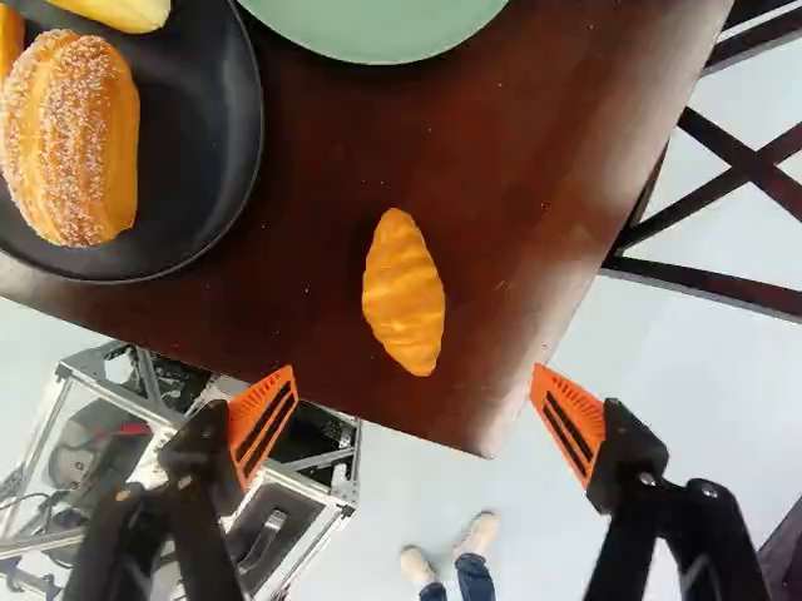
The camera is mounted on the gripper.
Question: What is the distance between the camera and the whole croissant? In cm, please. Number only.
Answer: 22.7

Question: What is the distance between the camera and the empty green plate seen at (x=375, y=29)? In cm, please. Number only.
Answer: 20.7

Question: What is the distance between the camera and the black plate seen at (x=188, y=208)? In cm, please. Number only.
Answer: 23.7

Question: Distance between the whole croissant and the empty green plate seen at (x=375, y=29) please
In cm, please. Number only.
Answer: 18.8

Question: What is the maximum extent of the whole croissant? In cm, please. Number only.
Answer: 12.3

